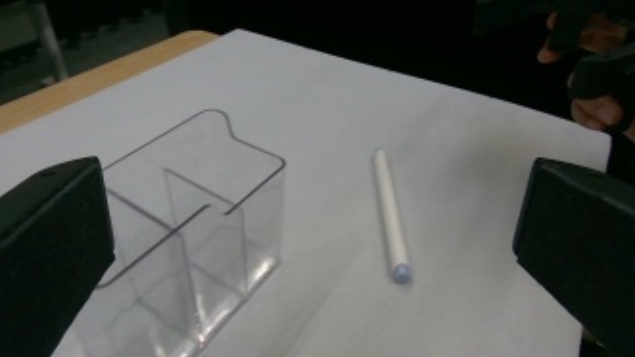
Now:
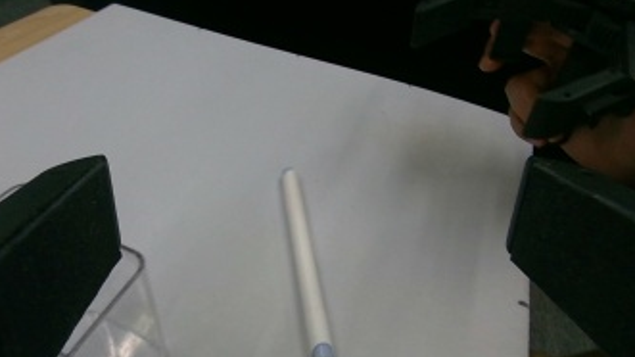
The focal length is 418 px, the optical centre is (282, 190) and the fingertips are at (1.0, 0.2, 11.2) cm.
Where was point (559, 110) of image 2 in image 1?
[599, 70]
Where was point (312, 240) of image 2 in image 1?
[396, 200]
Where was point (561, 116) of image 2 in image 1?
[601, 75]
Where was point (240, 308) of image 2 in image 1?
[336, 239]
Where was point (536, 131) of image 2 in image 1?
[579, 91]
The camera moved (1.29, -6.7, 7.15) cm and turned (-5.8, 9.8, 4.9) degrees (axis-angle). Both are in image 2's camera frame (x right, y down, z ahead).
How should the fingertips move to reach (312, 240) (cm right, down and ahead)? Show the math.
In image 1: (396, 200)
Lens distortion: small
Without the rotation = (396, 200) rotated by (5.8, -9.8, -4.9) degrees = (321, 151)
Parallax in y = 151 - 240 = -89 px
Pixels from centre = 151 - 190 = -39 px
Depth = (focal length · move down - pixels from centre · move ahead) / parallax = (418 · (-6.7) - (-39) · 7.15) / (-89) = (-2800.6 - (-278.85)) / (-89) = -2521.75 / (-89) = 28.3 cm
Right of the camera = (x - centre x) · depth / focal length = (312 - 282) · 28.3 / 418 = 2.0 cm
Down from the camera = (y - centre y) · depth / focal length = (240 - 190) · 28.3 / 418 = 3.4 cm
From the fingertips = (right, down, depth) - fingertips = (2.0, 3.4, 28.3) - (1.0, 0.2, 11.2) = (1.0, 3.2, 17.1) cm
Between the fingers? no
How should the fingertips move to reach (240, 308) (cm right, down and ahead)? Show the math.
In image 1: (336, 239)
Lens distortion: small
Without the rotation = (336, 239) rotated by (5.8, -9.8, -4.9) degrees = (266, 195)
Parallax in y = 195 - 308 = -113 px
Pixels from centre = 195 - 190 = 5 px
Depth = (focal length · move down - pixels from centre · move ahead) / parallax = (418 · (-6.7) - 5 · 7.15) / (-113) = (-2800.6 - 35.75) / (-113) = -2836.35 / (-113) = 25.1 cm
Right of the camera = (x - centre x) · depth / focal length = (240 - 282) · 25.1 / 418 = -2.5 cm
Down from the camera = (y - centre y) · depth / focal length = (308 - 190) · 25.1 / 418 = 7.1 cm
From the fingertips = (right, down, depth) - fingertips = (-2.5, 7.1, 25.1) - (1.0, 0.2, 11.2) = (-3.5, 6.9, 13.9) cm
Between the fingers? no
